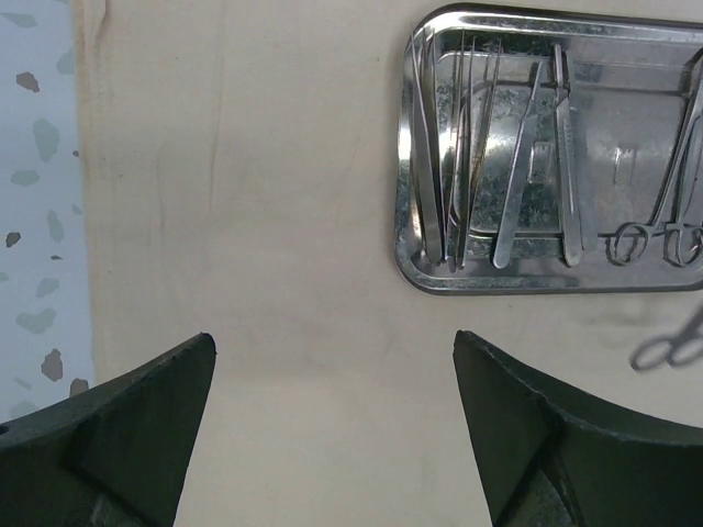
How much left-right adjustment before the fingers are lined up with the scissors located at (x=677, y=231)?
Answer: 22.8 cm right.
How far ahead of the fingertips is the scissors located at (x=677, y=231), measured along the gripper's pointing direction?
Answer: ~13.0 cm.
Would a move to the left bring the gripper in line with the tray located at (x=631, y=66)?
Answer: Nope.
